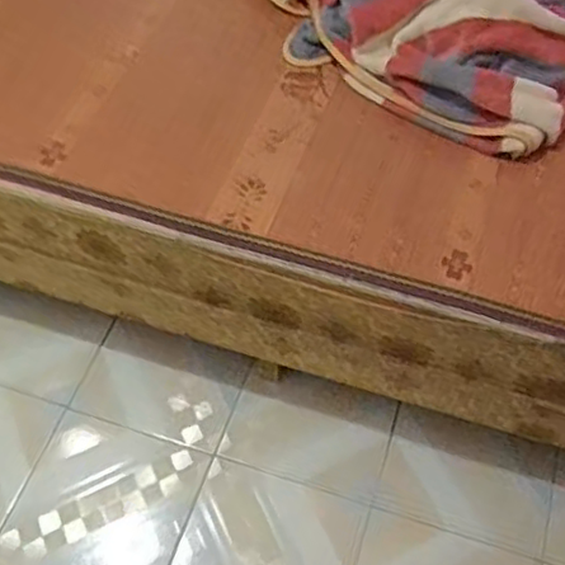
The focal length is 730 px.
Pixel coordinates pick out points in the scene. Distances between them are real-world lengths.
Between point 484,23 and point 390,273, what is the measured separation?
45.7 cm

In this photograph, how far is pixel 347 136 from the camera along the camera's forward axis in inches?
47.36

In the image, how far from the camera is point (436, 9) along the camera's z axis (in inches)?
47.06

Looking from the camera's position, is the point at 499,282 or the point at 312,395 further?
the point at 312,395

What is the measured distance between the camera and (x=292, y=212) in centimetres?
110.8

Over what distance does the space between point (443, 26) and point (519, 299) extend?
49.0 centimetres

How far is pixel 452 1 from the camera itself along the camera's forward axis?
1182mm

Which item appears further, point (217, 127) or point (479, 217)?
point (217, 127)

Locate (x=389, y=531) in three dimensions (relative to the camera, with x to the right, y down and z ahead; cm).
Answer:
(18.9, 43.8, 129.9)

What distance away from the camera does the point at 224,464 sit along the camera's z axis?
137.6cm

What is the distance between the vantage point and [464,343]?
104.2 centimetres

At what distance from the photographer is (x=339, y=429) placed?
1.373m

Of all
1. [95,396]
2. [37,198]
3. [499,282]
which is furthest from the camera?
[95,396]

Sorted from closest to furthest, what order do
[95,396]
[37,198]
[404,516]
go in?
[37,198], [404,516], [95,396]

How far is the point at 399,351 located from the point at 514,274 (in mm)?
212

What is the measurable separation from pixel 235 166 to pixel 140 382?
1.716 feet

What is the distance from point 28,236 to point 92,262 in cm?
10.8

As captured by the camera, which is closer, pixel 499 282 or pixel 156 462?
pixel 499 282

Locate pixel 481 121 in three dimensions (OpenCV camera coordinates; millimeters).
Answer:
(322, -261, 1158)

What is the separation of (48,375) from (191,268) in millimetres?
495

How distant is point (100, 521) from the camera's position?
52.38 inches

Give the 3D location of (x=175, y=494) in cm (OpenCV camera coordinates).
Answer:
(-19.2, 38.3, 135.1)

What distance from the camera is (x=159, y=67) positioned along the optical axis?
1.290 m
